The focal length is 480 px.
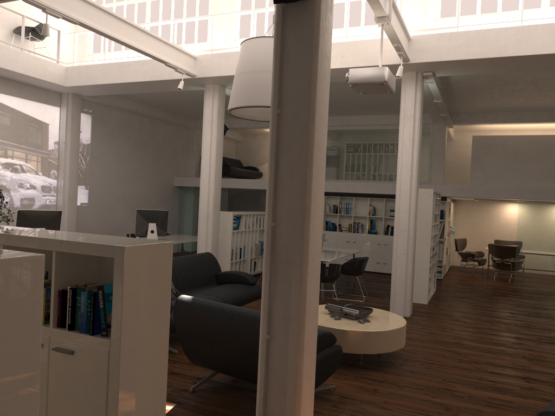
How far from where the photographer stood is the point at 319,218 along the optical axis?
418cm

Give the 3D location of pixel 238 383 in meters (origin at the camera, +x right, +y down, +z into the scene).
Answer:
(-0.48, 2.15, 5.90)

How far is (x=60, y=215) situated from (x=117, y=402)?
26.4ft

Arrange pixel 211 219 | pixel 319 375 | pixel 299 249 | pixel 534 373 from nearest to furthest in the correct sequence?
pixel 299 249 < pixel 319 375 < pixel 534 373 < pixel 211 219

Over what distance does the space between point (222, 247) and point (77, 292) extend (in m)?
9.10

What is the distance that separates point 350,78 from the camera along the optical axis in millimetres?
6922

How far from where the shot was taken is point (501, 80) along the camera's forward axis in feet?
37.1

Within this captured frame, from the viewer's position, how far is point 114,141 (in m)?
15.6

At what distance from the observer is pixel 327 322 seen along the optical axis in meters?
6.81

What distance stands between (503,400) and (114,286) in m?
4.91

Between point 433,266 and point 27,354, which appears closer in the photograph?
point 27,354

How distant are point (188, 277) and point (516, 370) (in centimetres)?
551

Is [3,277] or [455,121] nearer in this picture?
[3,277]

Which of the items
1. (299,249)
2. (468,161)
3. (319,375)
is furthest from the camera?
(468,161)

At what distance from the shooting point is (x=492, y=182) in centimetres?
1552

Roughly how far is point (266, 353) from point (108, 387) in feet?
4.35

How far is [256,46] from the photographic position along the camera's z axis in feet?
24.0

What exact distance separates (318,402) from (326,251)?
7641mm

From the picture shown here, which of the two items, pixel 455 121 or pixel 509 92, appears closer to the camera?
pixel 509 92

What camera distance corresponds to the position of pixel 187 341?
5419mm

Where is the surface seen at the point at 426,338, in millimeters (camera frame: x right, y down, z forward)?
(2578, 2259, 8330)

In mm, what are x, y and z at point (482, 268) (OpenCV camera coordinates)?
(7487, 2225, 17543)

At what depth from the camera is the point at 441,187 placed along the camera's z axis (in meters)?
14.8
